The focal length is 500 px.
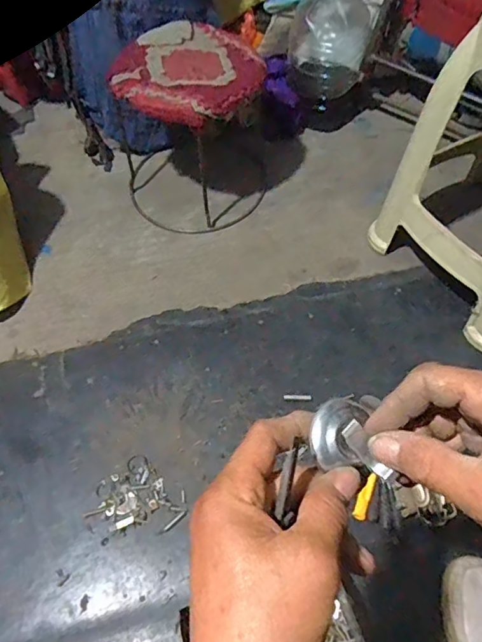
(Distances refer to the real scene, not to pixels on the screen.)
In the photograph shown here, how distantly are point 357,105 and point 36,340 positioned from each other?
810mm

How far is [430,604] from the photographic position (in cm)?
59.4

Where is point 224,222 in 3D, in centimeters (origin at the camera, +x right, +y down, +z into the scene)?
(-3.1, -18.8, 95.7)

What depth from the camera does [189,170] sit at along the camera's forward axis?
1035mm

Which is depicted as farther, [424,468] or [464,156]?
[464,156]

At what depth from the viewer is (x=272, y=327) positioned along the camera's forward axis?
32.95 inches

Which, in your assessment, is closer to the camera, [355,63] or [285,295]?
[285,295]

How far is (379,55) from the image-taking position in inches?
40.41

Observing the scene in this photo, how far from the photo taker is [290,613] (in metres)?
0.20

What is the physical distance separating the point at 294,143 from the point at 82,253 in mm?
505

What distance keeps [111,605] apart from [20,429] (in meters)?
0.28

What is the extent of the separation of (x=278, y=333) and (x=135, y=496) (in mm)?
335

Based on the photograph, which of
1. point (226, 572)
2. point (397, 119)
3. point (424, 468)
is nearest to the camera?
point (226, 572)

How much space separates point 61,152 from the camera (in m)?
1.05

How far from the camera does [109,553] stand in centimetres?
63.9

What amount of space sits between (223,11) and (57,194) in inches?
19.20

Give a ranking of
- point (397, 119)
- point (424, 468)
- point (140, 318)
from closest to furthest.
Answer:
1. point (424, 468)
2. point (140, 318)
3. point (397, 119)

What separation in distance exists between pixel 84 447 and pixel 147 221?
446mm

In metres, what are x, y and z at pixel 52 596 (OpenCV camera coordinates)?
(-0.230, 0.337, 0.611)

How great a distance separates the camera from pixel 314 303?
861 mm

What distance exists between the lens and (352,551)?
2.062 feet

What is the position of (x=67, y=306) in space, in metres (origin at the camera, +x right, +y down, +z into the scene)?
(-0.296, -0.024, 0.852)

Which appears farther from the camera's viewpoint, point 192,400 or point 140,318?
point 140,318
